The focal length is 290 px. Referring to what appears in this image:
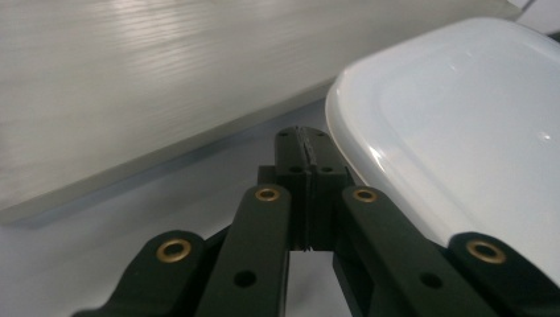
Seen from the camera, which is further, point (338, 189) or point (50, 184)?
point (50, 184)

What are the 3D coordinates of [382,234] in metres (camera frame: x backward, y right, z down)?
(-0.062, 0.022, 0.016)

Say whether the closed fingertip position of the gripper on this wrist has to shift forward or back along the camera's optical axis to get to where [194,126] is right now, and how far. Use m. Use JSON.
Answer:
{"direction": "forward", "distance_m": 0.022}

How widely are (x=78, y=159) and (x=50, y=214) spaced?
1.00 inches

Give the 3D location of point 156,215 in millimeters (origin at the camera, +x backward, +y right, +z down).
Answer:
(-123, -53, 25)

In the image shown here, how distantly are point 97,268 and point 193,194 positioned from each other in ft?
0.149

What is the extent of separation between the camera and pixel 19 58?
13.9cm

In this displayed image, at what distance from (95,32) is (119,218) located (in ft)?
0.352

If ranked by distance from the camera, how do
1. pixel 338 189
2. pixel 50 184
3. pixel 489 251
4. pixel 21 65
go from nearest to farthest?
pixel 489 251, pixel 338 189, pixel 50 184, pixel 21 65

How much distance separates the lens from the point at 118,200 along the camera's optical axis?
12.4 cm

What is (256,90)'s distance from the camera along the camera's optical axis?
0.497 feet

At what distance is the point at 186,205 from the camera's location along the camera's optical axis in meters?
0.128

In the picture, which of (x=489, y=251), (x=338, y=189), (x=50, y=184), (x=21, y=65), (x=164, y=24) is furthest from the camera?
(x=164, y=24)

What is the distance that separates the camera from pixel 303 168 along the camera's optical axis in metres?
0.087

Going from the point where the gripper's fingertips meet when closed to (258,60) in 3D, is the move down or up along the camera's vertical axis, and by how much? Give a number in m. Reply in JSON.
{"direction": "up", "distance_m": 0.059}

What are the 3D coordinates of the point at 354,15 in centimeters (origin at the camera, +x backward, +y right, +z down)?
(-20.6, 5.4, -10.4)

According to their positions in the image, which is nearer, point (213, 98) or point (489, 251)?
point (489, 251)

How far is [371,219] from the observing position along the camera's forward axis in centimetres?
6.7

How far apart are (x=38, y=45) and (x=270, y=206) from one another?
15.8 cm

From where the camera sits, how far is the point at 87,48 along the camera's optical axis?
150 millimetres

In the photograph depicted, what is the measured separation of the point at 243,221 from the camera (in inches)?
2.59

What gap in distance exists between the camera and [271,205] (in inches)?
2.85

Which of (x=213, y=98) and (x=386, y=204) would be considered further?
(x=213, y=98)

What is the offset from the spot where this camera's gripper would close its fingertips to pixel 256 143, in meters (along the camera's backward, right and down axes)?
(-0.041, -0.022, -0.010)

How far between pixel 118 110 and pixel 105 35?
0.057m

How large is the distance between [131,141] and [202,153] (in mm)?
33

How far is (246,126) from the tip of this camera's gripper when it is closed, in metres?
0.048
